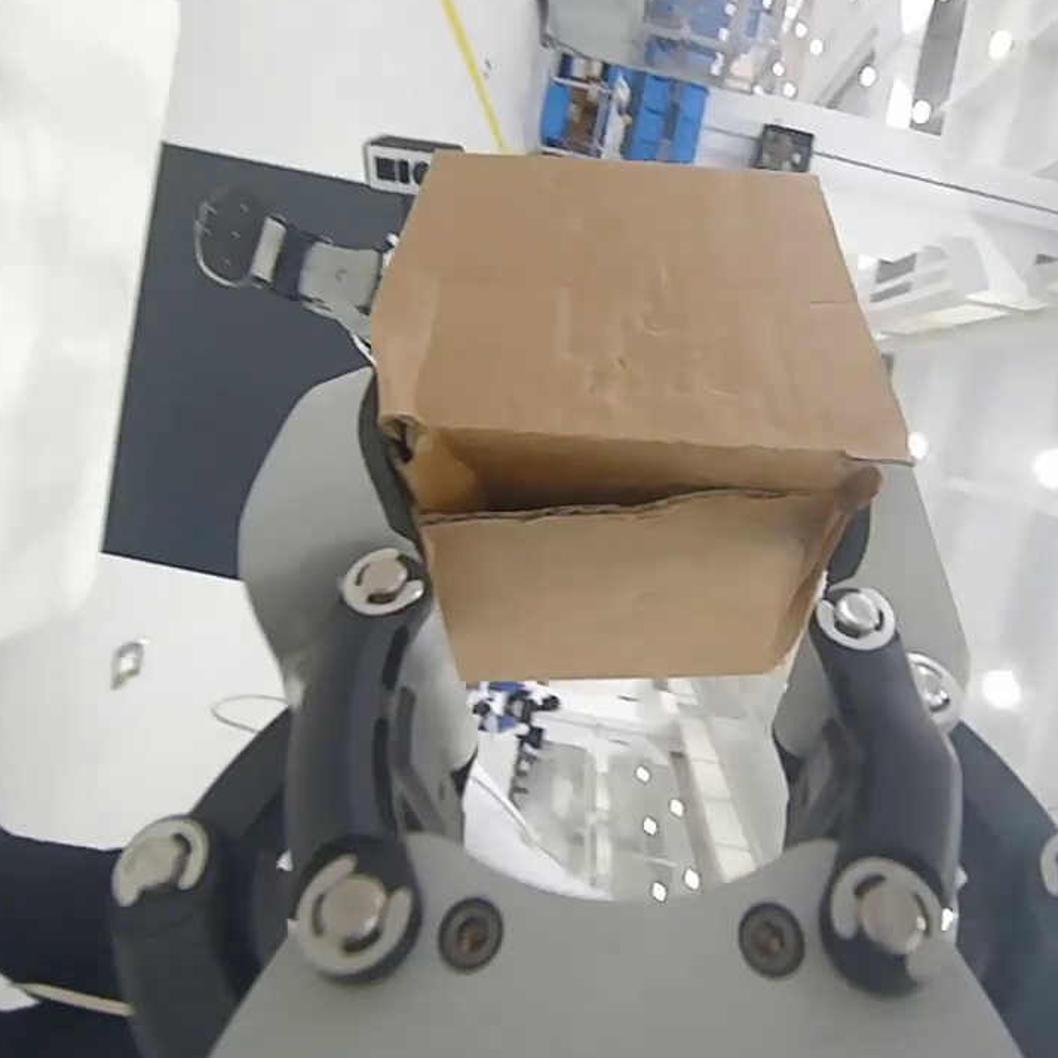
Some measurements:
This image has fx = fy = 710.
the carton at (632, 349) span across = 0.073m
